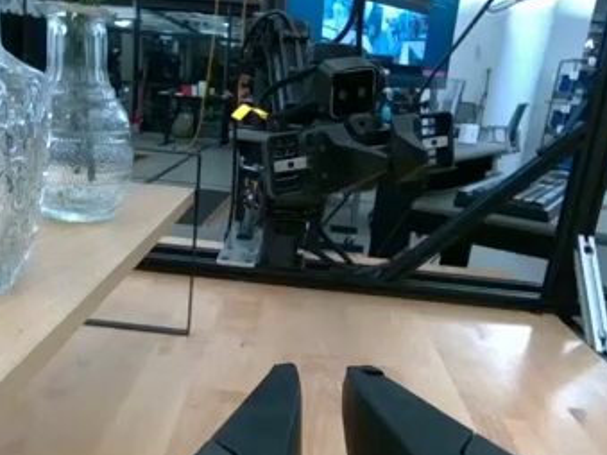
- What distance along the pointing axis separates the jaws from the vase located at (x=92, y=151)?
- It's 283 mm.
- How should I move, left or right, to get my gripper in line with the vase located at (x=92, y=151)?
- Left!
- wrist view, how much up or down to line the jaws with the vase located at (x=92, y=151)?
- Around 6 mm up, I think.
